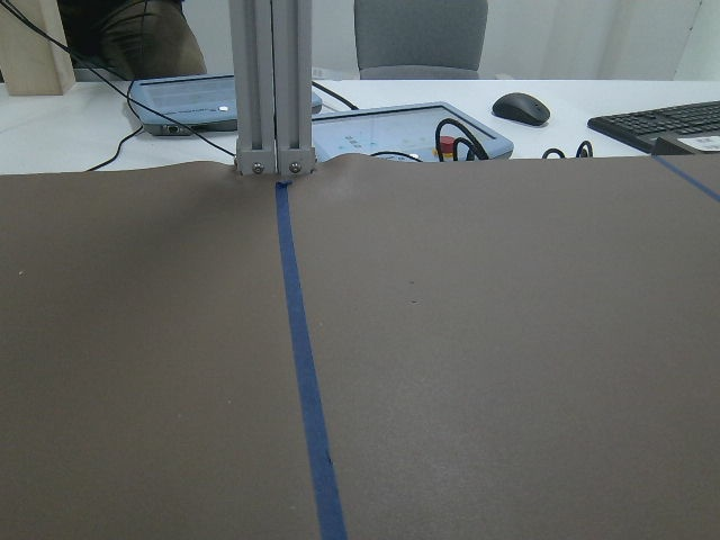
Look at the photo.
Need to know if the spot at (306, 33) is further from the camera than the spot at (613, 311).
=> yes
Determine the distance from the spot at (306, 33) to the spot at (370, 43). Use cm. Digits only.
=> 135.2
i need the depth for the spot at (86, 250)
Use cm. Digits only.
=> 36.0
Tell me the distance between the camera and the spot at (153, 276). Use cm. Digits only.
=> 34.0
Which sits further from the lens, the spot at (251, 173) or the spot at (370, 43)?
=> spot at (370, 43)
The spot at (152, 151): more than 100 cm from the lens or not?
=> no
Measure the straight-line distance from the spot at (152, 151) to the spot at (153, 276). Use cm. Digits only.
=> 48.7
